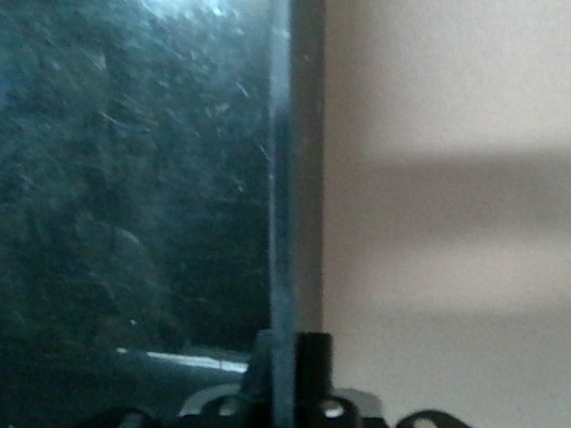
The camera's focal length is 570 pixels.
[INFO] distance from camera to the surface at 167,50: 21.5 cm.
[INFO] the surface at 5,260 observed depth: 25.0 cm.
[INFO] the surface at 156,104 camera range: 22.1 cm.
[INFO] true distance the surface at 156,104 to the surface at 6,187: 7.5 cm.
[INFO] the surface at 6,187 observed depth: 24.2 cm.
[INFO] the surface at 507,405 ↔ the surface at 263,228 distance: 11.5 cm.
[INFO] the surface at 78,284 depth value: 24.7 cm.
